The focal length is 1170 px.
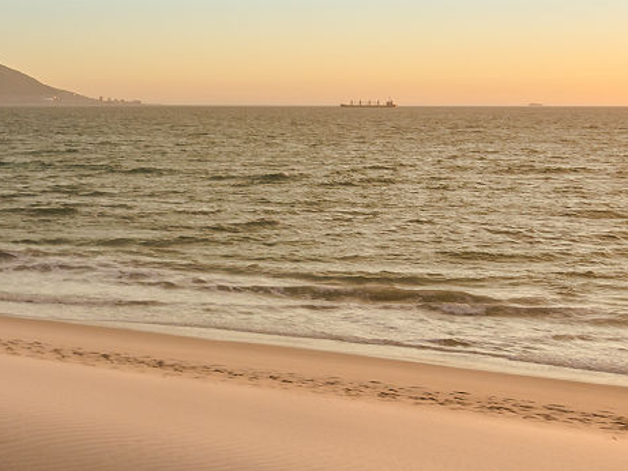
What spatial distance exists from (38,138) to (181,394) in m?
55.0

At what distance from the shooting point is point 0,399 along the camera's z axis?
5042 mm

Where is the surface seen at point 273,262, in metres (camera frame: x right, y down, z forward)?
(-0.53, 0.32, 14.83)

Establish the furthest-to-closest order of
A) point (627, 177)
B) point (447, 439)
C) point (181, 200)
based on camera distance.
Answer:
point (627, 177) → point (181, 200) → point (447, 439)

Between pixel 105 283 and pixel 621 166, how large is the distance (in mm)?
32190

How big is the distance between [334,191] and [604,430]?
20.4 m

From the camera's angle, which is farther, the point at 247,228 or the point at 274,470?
the point at 247,228

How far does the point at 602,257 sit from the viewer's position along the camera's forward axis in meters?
16.9

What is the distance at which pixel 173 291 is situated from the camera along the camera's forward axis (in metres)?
12.1

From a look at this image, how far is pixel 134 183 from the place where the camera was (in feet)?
90.9

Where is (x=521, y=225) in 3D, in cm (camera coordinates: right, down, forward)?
(309, -17, 2103)

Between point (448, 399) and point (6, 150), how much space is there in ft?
123

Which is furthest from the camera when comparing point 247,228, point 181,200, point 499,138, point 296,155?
point 499,138

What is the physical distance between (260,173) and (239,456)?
29057 mm

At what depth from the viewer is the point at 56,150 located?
44.5 metres

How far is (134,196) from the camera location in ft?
77.6

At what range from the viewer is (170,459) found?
446 centimetres

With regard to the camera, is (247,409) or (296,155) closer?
(247,409)

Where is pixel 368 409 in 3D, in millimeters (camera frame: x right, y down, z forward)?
(250, 935, 6721)

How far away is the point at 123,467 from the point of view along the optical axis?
4251 mm

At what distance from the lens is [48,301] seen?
1115 cm

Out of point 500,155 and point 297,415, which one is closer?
point 297,415

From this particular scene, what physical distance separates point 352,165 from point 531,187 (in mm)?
9734
